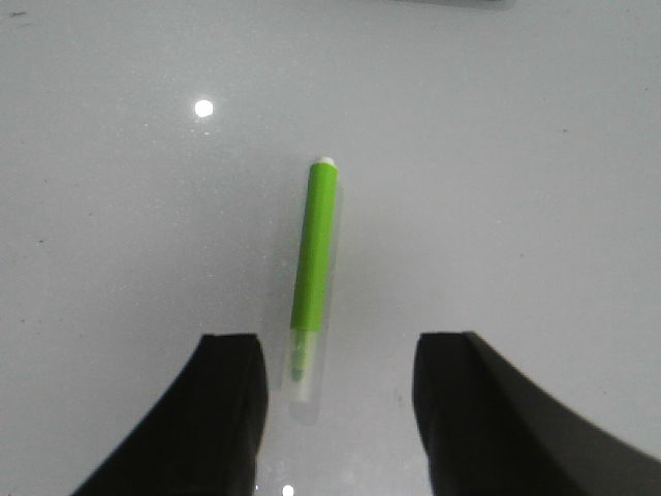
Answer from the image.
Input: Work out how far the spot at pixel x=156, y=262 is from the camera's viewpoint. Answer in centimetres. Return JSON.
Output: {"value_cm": 28}
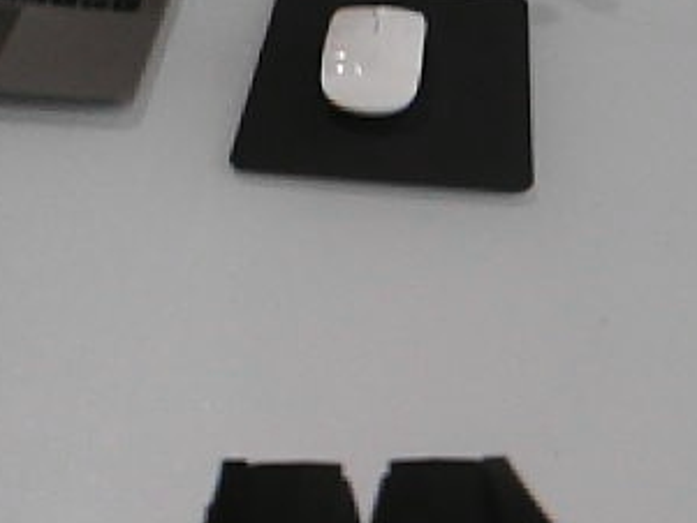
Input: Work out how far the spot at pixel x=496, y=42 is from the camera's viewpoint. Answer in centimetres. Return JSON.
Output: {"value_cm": 71}
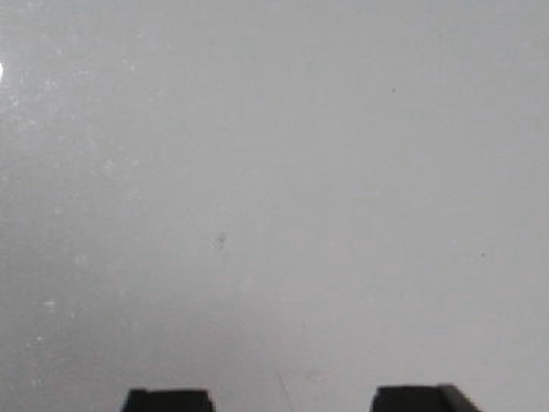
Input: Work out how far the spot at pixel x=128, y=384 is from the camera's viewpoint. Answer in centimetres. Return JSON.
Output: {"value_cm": 26}
